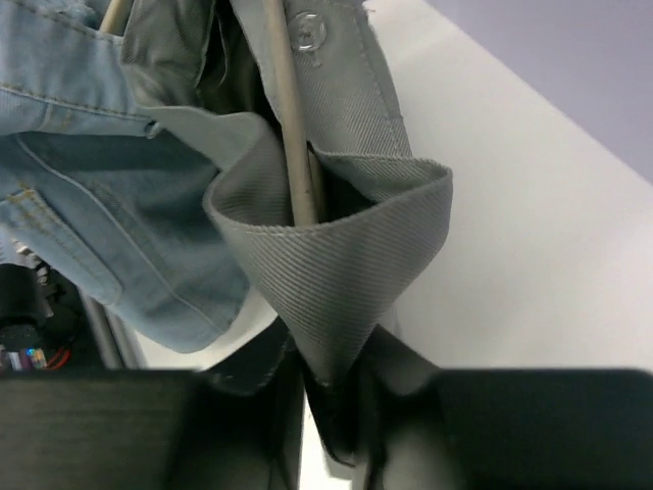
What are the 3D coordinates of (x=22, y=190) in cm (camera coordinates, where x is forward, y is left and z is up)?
(19.8, 15.4, 3.0)

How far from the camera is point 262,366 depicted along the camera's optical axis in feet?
0.264

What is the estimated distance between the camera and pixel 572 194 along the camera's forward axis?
55.3 cm

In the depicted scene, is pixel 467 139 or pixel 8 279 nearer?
pixel 8 279

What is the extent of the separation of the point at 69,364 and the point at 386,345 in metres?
0.602

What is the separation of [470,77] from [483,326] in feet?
1.365

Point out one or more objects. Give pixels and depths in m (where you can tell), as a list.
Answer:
- thin taupe hanger (296, 153)
- skirt (337, 276): 0.087 m

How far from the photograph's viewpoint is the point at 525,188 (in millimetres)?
566

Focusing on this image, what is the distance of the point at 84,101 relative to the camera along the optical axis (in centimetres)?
20.3

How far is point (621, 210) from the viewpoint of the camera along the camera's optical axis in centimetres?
53.5

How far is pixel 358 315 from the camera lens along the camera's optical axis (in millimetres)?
94

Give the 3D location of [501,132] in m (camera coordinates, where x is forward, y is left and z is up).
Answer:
(0.608, -0.261, 0.179)

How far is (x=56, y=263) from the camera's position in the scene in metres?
0.236

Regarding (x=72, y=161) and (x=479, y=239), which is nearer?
(x=72, y=161)

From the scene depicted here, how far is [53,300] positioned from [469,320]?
1.860 feet

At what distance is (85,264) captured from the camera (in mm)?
246

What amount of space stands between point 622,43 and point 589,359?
1.234ft

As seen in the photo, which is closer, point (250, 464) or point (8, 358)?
point (250, 464)
